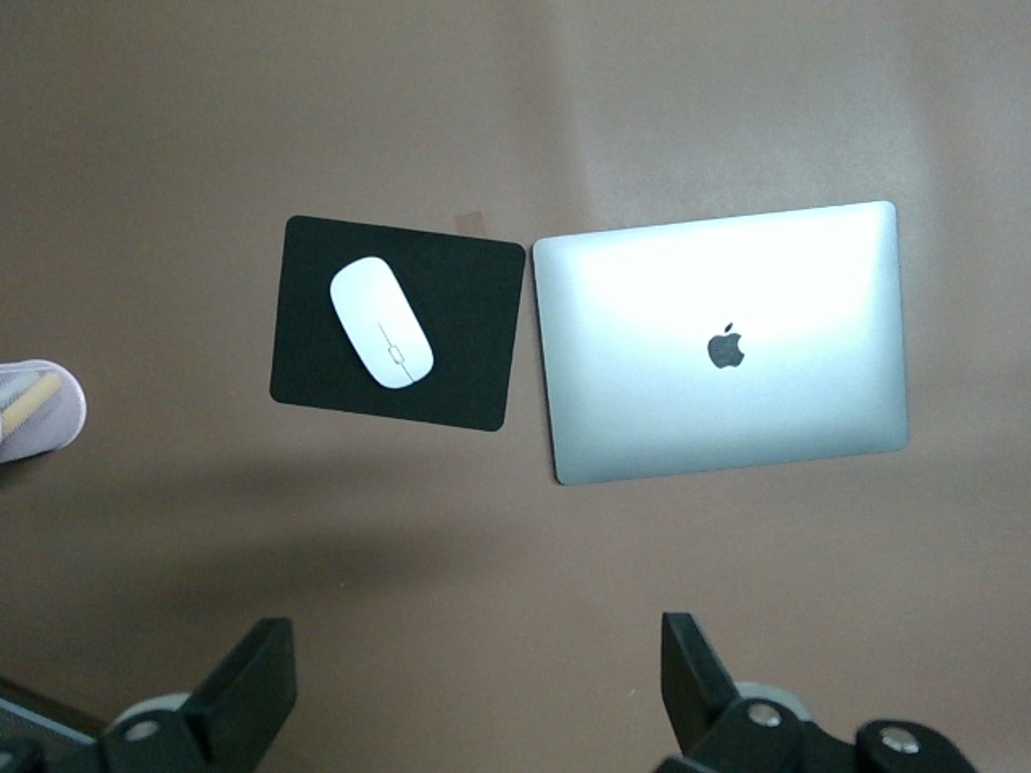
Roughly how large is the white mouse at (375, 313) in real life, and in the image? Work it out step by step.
Actual size ≈ 10.9 cm
Edge pixels: (351, 265), (410, 383)
Apparent size = √((410 − 351)² + (383 − 265)²) = 132 px
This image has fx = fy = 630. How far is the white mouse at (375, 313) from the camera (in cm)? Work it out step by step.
Distance = focal length × actual size / apparent size = 630 × 10.9 / 132 = 52.0 cm
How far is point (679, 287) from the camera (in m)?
0.522
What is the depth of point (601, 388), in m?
0.531
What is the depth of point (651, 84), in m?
0.513
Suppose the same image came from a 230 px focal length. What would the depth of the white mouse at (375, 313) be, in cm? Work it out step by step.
Distance = focal length × actual size / apparent size = 230 × 10.9 / 132 = 19.0 cm
